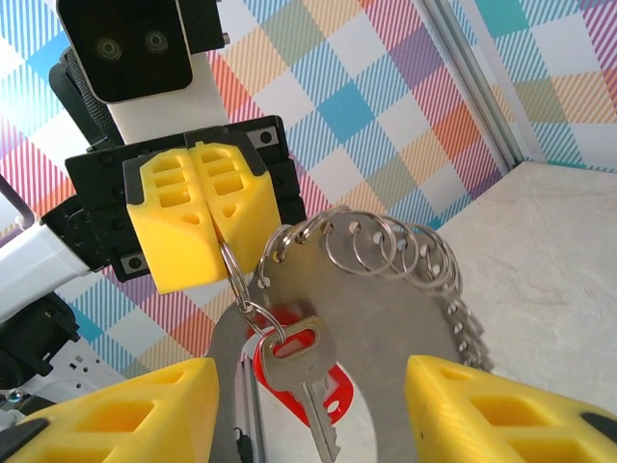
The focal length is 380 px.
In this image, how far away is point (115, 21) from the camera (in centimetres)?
14.1

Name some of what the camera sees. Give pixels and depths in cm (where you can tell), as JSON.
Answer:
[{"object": "key", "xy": [294, 357], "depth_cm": 13.3}, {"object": "keyring", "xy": [263, 313]}]

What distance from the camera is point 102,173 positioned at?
0.541 ft

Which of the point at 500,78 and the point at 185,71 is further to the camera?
the point at 500,78

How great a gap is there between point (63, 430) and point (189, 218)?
7.1 cm

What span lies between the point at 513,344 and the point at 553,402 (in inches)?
18.73

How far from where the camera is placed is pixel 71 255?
0.296 metres

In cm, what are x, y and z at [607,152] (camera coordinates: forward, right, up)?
(60.7, 49.2, 12.9)

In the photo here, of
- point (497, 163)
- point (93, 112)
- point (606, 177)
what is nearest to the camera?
point (93, 112)

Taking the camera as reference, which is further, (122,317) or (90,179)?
(122,317)

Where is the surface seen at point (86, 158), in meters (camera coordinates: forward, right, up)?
(0.161, -0.093, 0.032)

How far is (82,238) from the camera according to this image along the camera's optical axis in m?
0.282

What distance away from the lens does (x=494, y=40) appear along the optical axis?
65.8cm

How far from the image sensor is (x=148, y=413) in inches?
2.66

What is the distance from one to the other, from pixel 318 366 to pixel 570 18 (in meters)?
0.625

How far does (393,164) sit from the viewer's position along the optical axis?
786 mm

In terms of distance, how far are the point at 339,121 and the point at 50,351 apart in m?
0.592

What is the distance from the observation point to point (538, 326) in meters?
0.473
